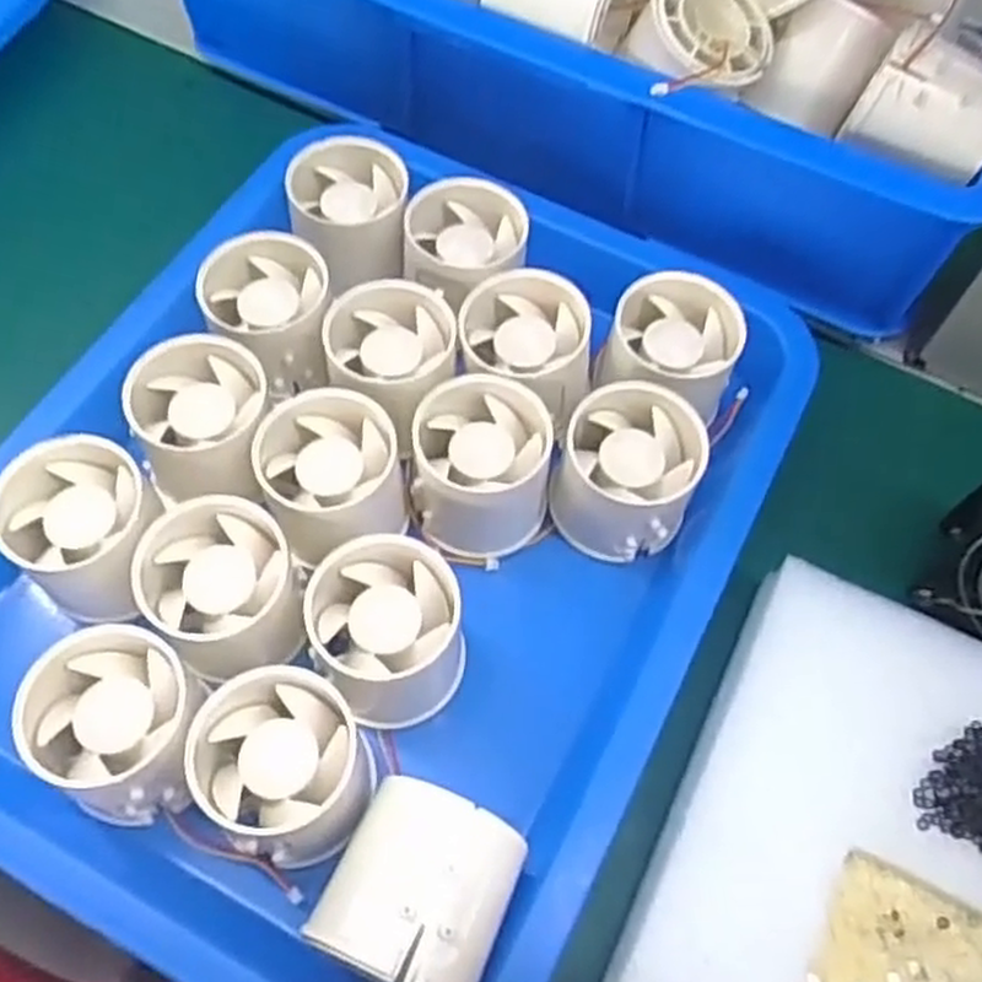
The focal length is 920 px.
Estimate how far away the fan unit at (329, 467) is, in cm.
34.9
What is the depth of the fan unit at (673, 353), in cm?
37.7
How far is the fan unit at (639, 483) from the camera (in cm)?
35.4
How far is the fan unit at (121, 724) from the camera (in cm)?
30.2
